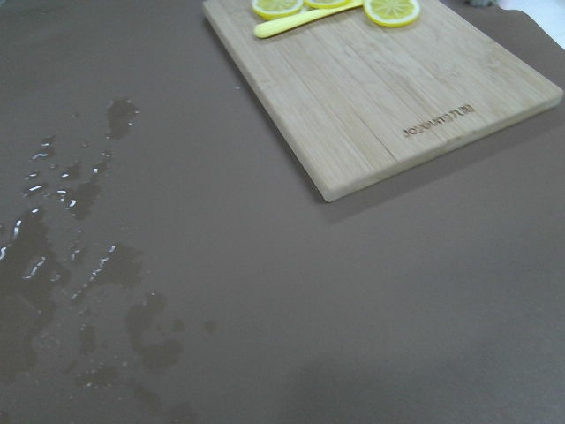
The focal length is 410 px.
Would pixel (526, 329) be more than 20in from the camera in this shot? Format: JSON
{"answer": false}
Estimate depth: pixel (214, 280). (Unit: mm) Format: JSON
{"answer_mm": 303}
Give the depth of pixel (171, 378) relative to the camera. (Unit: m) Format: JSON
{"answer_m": 0.265}
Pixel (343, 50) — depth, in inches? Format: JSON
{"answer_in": 16.5}
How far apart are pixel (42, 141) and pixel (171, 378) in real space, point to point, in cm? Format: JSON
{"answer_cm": 27.9}
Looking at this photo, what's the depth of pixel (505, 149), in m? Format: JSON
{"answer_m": 0.352}
